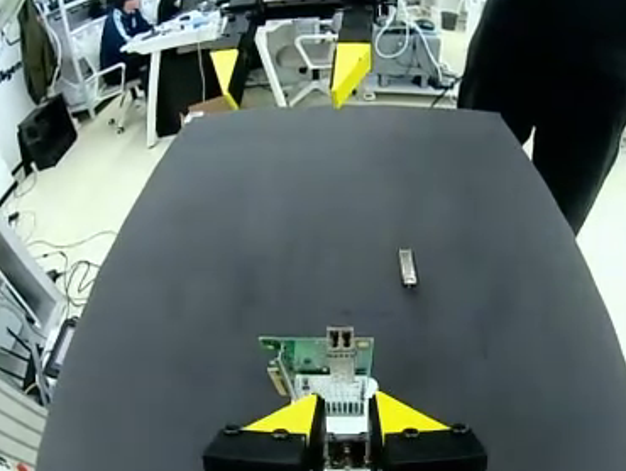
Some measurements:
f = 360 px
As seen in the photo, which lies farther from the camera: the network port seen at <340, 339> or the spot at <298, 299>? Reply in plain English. It's the spot at <298, 299>.
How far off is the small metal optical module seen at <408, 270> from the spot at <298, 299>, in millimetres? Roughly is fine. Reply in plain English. About 128 mm apart.
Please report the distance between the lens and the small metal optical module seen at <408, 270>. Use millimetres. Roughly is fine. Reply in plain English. 393 mm or so.
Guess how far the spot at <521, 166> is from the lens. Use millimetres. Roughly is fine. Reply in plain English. It's about 517 mm away.
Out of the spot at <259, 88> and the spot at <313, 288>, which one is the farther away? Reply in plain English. The spot at <259, 88> is more distant.
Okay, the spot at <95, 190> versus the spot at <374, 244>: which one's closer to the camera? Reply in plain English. The spot at <374, 244>, it seems.
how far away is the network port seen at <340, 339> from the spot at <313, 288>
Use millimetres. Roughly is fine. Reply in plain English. My estimate is 213 mm.
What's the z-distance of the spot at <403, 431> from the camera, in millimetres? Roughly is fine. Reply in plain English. The spot at <403, 431> sits about 91 mm away.
